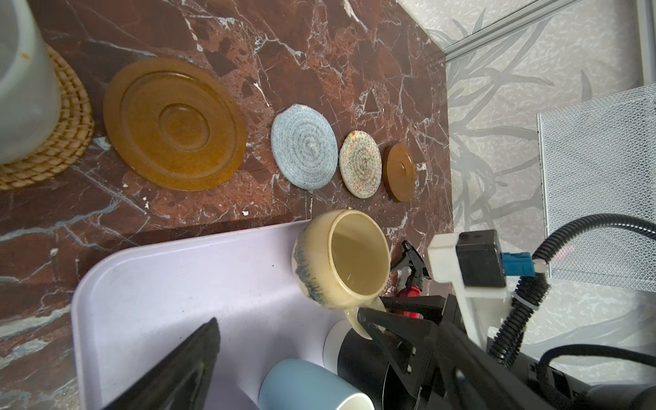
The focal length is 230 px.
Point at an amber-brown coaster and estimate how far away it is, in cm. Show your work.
Location: (174, 121)
Edges: (130, 166), (219, 83)
Span in pixels = √((219 − 130)² + (166 − 83)²) = 122 px
True span ≈ 10.7 cm
Distance = focal length × true span ÷ span in pixels = 230 × 10.7 ÷ 122 = 20.2 cm
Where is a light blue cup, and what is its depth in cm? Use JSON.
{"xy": [299, 386], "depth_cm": 22.2}
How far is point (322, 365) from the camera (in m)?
0.313
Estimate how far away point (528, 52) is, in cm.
60.5
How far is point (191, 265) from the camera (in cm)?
21.3
